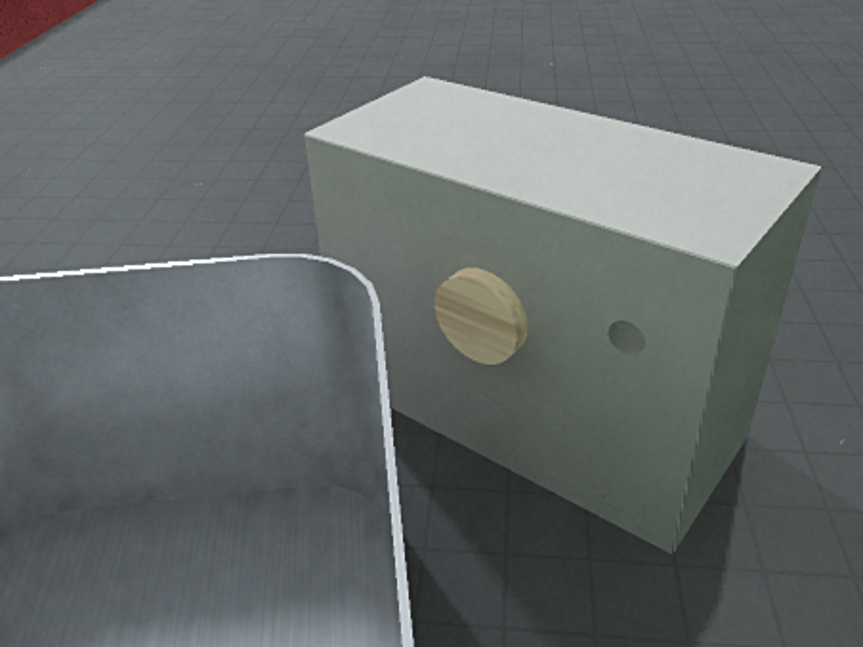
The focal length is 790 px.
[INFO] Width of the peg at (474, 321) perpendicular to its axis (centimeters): 3
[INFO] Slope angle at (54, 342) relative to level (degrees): 90
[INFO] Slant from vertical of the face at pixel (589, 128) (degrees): 90
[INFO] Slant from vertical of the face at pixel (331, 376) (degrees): 0
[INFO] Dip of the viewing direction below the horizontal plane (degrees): 36
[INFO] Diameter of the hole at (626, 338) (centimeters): 1
